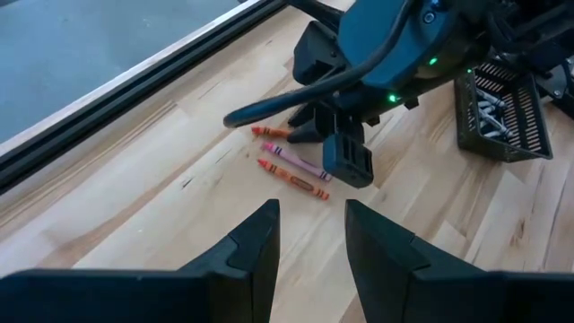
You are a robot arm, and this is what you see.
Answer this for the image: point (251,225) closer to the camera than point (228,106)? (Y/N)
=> Y
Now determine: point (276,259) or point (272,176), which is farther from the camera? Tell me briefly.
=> I think point (272,176).
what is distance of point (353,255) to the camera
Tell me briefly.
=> The depth is 9.2 cm.
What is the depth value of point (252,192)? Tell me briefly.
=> Approximately 32.3 cm.
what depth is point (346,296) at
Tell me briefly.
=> Depth: 30.3 cm.
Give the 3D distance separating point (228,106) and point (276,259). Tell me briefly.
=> Around 29.3 cm.
